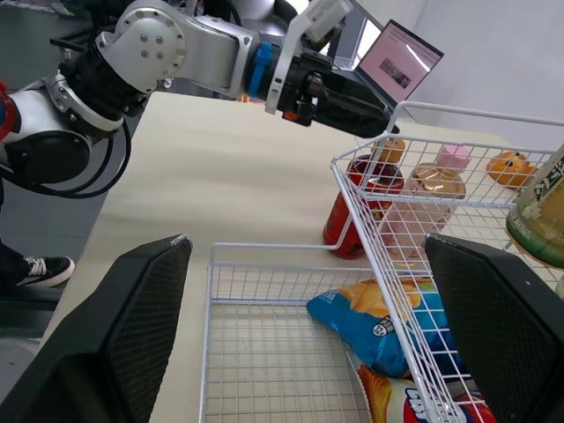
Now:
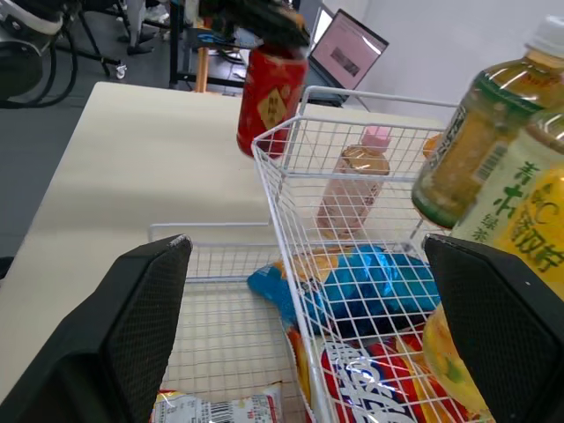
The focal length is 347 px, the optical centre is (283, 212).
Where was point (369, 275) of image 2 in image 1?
hidden
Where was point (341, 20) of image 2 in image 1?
[392, 31]
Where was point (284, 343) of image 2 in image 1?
[349, 379]
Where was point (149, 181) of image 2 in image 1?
[203, 193]
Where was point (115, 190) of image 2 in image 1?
[170, 201]
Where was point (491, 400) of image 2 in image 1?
on the gripper
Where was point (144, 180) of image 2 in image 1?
[198, 191]
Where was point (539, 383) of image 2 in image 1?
on the gripper
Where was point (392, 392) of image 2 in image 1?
out of view
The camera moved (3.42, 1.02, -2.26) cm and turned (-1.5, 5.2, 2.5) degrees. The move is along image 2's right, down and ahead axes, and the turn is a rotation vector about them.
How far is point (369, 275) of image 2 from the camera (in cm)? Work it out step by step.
Same point in image 1: hidden, so can't triangulate
Depth ~ 29.2 cm
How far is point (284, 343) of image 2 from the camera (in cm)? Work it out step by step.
Same point in image 1: (349, 379)
Lens distortion: small
Corrected for the turn = (349, 379) rotated by (1.5, -5.2, -2.5) degrees = (323, 363)
Shift in x = 323 - 284 = 39 px
Pixels from centre = 323 - 283 = 40 px
Depth = (focal length * move right - pixels from centre * move ahead) / shift = (347 * 3.42 - 40 * (-2.26)) / 39 = (1186.74 - (-90.4)) / 39 = 1277.14 / 39 = 32.7 cm
